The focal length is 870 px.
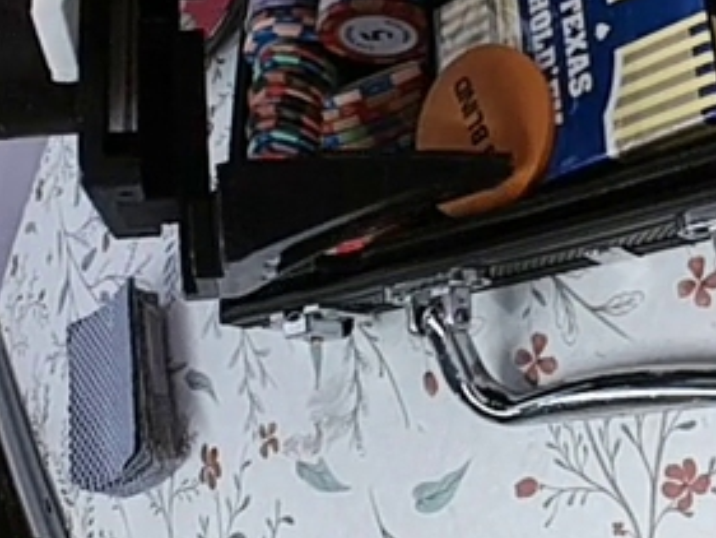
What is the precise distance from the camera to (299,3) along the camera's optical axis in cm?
29.4

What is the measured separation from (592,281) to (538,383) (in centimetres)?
3.2

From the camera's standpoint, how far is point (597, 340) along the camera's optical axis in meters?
0.223

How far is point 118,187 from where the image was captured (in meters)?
0.177

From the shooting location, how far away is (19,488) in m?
0.535

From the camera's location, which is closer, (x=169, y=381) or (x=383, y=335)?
(x=383, y=335)

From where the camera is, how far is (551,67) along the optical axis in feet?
0.704

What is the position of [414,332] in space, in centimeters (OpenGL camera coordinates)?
(1.8, -2.0, -27.7)

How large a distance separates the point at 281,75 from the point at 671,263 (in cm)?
15.0

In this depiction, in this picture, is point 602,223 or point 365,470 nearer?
point 602,223

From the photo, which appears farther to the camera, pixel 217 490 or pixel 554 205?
pixel 217 490

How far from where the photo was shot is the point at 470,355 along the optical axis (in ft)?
0.777

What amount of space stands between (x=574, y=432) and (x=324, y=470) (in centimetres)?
10.8

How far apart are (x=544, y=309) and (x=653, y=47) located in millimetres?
82

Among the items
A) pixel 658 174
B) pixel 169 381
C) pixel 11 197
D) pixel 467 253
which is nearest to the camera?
pixel 658 174

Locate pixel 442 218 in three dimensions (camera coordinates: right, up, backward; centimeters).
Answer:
(2.2, 1.3, -22.9)

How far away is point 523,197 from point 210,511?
21.5 centimetres

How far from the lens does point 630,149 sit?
190mm

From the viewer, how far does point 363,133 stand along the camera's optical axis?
0.272m

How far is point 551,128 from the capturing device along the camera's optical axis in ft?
0.689

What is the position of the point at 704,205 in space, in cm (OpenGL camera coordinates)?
(7.1, 1.3, -16.9)

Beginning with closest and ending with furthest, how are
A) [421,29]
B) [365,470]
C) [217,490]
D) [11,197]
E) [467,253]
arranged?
[467,253] → [421,29] → [365,470] → [217,490] → [11,197]

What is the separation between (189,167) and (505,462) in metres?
0.119
